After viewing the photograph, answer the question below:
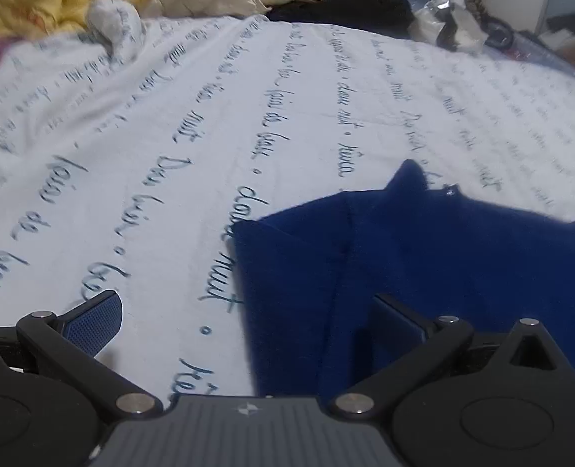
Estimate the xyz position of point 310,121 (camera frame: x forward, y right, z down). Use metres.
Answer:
(0.324, 0.022, -0.100)

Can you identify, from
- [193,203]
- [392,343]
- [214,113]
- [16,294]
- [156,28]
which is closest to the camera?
[392,343]

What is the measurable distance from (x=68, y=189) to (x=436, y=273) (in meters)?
0.245

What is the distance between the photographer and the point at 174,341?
170mm

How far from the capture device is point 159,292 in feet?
0.615

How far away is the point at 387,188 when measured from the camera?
0.249 meters

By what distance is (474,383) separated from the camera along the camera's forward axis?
6.8 centimetres

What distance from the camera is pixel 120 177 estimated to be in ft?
0.792

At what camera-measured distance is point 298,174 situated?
0.269m

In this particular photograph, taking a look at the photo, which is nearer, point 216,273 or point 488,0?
point 216,273

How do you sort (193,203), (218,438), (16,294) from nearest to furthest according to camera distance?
(218,438)
(16,294)
(193,203)

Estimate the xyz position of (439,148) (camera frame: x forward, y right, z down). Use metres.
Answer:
(0.322, 0.143, -0.076)

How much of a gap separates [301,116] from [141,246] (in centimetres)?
19.3

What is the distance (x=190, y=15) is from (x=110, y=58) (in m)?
0.263

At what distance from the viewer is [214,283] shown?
7.74 inches

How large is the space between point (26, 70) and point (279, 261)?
38.7 centimetres

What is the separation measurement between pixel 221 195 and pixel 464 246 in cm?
16.6

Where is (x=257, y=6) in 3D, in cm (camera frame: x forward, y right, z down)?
(54.7, -4.3, -38.3)

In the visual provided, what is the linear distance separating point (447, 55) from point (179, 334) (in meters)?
0.605

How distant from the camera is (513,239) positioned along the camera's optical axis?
0.242 meters

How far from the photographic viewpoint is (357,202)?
243 mm

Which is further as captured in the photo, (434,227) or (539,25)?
(539,25)

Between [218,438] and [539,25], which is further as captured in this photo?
[539,25]
